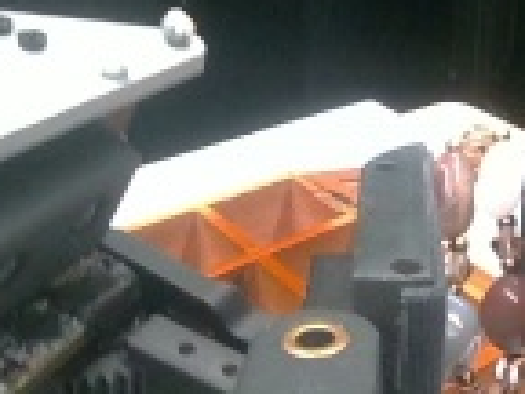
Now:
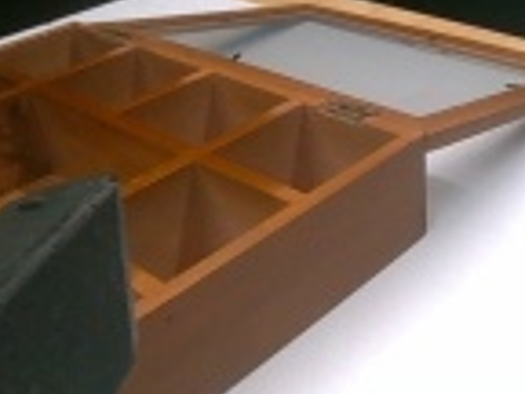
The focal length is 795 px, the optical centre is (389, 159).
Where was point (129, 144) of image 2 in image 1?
hidden
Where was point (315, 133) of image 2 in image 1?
out of view
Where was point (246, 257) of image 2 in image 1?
out of view
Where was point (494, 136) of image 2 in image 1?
out of view
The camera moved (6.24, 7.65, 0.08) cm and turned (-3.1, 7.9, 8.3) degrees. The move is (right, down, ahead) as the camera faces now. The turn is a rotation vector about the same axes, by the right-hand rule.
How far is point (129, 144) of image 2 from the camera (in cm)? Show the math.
Same point in image 1: hidden, so can't triangulate
Depth by eye ~ 34.4 cm
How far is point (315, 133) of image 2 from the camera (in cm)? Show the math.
Same point in image 1: out of view, so can't triangulate
Depth by eye ~ 35.6 cm
